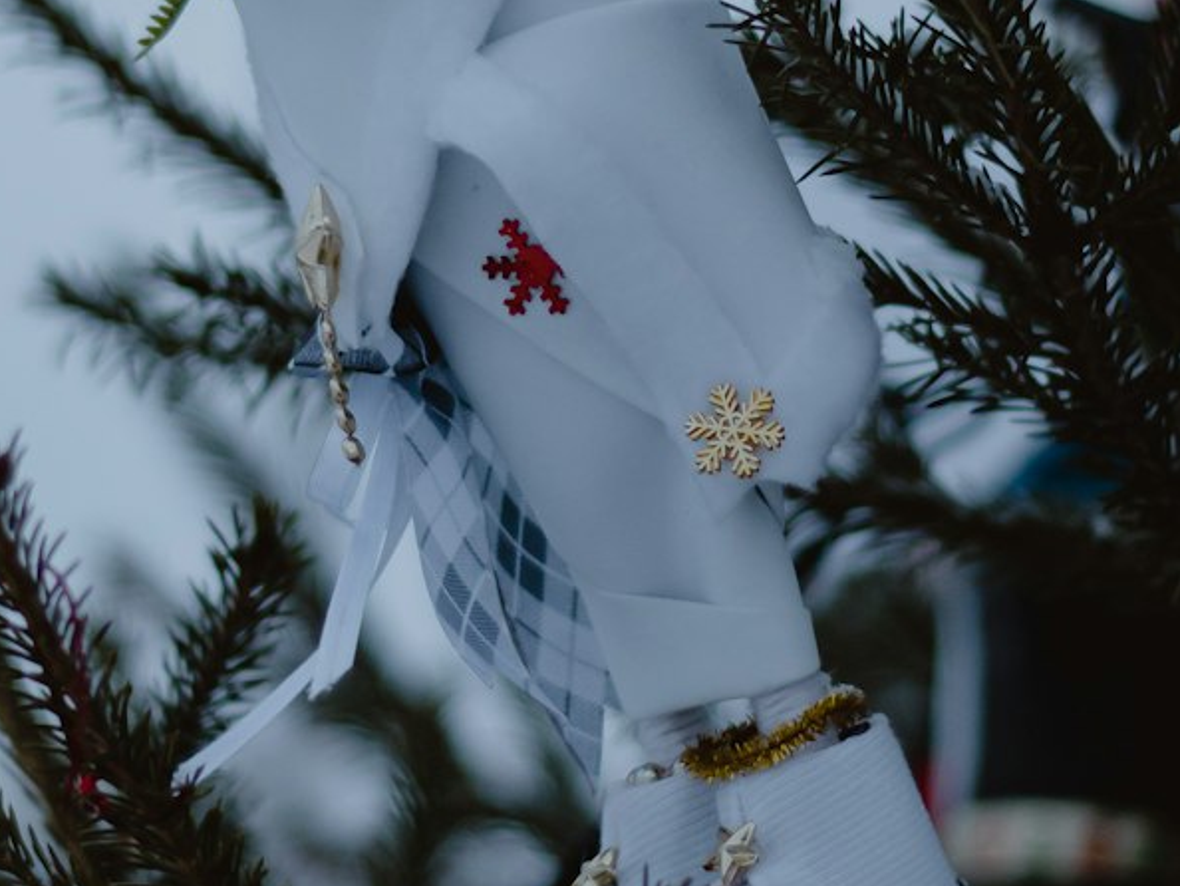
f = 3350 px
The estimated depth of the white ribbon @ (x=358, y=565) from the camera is 558 millimeters.
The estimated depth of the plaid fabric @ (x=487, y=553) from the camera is 576 millimeters.
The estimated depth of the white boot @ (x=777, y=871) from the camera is 526 millimeters.
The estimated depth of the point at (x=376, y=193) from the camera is 557 millimeters.
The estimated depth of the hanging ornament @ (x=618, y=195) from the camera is 544 millimeters.
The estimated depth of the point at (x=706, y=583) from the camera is 550 millimeters.
